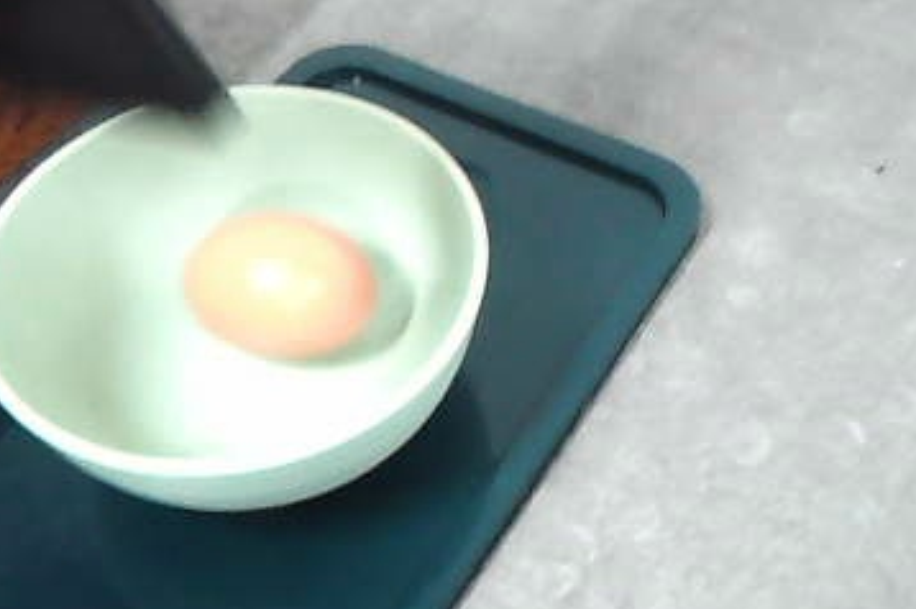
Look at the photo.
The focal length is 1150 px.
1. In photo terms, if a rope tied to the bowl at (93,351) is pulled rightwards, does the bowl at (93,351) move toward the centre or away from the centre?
Toward the centre.
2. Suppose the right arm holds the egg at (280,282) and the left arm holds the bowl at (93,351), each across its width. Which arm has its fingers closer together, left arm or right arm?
Right arm.
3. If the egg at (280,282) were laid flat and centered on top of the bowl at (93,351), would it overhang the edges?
No.
